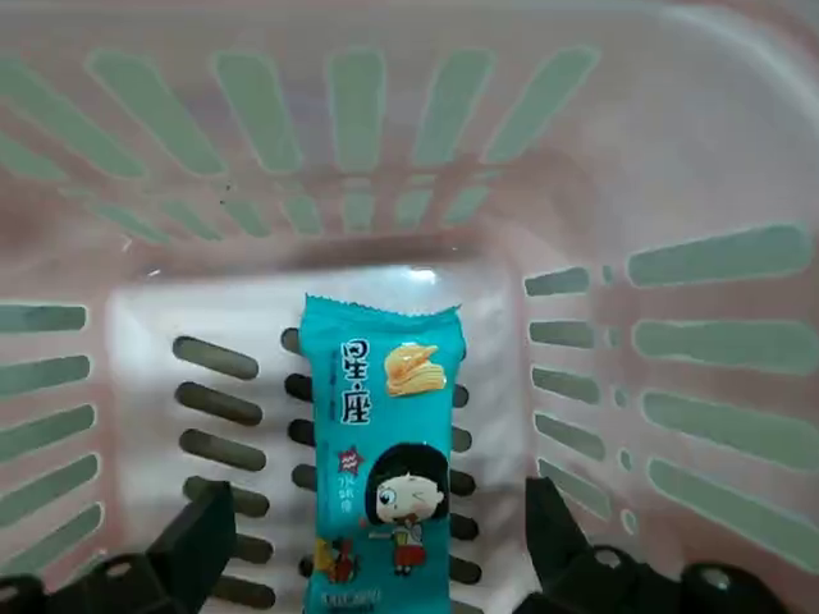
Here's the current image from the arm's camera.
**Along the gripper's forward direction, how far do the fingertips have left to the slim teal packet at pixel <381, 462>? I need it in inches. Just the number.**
0.3

